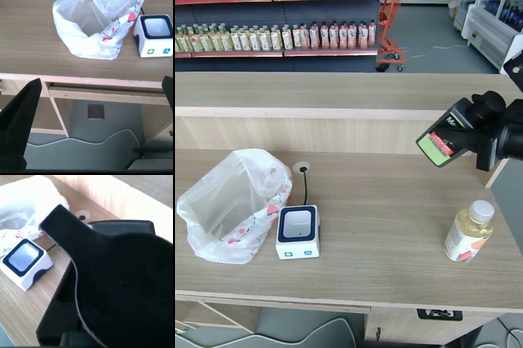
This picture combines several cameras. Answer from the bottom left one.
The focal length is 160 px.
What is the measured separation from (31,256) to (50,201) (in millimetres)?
241

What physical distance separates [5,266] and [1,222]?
0.22 metres

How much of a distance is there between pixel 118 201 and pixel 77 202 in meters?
0.19

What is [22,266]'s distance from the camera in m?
0.43

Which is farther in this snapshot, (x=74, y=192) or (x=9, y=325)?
(x=74, y=192)

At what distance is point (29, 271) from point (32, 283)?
0.05 meters

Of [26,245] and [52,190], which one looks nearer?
[26,245]

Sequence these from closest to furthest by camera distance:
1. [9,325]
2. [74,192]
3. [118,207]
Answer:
[9,325] → [118,207] → [74,192]

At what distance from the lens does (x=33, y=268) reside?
0.42 metres

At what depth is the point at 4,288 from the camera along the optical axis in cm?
46.1

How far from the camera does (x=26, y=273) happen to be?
1.360 feet

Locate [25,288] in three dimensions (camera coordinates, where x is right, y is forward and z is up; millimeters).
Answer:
(-159, 441, -72)

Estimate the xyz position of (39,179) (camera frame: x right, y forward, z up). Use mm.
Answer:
(-164, 575, 285)

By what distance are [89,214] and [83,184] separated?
11.1 centimetres

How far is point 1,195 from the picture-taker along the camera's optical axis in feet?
1.83

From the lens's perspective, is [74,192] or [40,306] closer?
[40,306]

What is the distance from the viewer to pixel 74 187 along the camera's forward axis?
0.66 metres

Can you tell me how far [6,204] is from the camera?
0.58m

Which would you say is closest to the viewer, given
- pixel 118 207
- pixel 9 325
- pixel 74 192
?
pixel 9 325

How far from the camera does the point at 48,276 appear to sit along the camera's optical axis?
47.5cm

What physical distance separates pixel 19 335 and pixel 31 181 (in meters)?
0.48

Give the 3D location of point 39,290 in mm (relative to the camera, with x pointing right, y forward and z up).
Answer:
(-126, 453, -80)

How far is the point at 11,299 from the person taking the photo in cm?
44.5
